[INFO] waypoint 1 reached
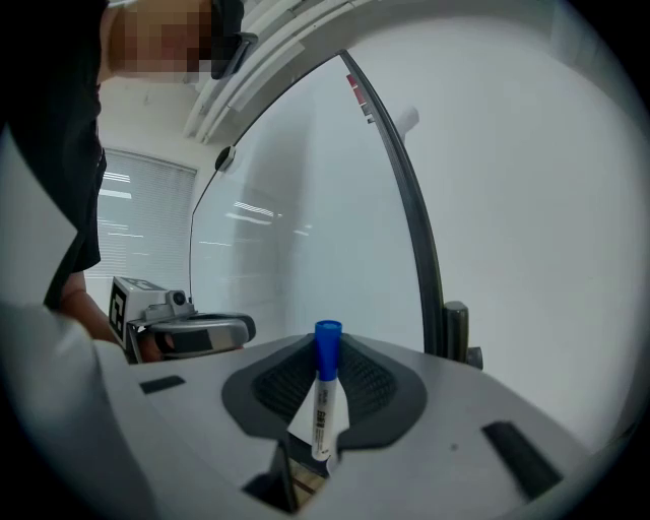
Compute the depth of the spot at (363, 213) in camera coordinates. Around 17.2 centimetres
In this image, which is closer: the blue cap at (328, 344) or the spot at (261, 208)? The blue cap at (328, 344)
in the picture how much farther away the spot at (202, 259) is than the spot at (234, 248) Around 23.9 centimetres
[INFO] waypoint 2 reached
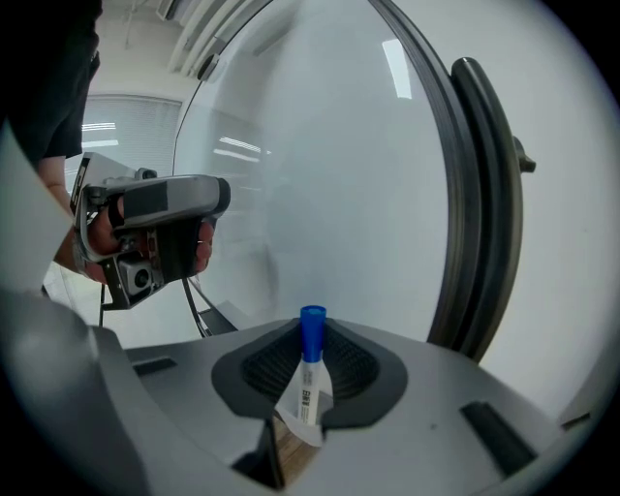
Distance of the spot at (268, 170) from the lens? Around 14.2 centimetres
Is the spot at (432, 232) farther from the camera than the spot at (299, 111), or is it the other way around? The spot at (299, 111)
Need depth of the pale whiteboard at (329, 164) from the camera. Around 10.1 centimetres
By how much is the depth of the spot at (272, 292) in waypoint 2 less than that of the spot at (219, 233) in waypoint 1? 29.6 centimetres
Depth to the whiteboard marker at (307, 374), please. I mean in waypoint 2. Around 10.3 centimetres
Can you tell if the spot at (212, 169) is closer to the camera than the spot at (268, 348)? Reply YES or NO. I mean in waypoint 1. NO
